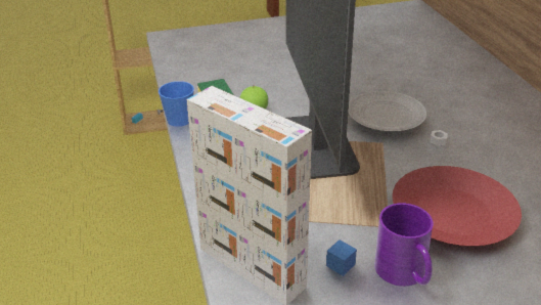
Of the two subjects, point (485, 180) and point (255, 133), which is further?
point (485, 180)

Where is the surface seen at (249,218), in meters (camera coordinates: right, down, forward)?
(-0.032, 0.098, 0.935)

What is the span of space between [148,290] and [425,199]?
966 mm

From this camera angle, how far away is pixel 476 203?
1.166m

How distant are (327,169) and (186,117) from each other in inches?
13.78

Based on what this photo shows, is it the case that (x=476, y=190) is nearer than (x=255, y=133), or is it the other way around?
(x=255, y=133)

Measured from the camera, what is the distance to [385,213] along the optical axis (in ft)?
3.304

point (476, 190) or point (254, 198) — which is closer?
point (254, 198)

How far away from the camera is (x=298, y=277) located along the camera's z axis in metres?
0.969

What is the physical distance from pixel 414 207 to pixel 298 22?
1.539 feet

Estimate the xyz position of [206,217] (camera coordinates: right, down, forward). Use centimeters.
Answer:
(-10.5, 10.5, 101.6)

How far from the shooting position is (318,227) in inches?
44.07

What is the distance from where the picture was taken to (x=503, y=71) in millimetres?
1589

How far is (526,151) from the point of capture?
51.31 inches

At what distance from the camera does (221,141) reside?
894 mm

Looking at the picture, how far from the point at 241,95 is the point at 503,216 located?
1.966 ft

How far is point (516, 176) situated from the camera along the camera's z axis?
1.237 m
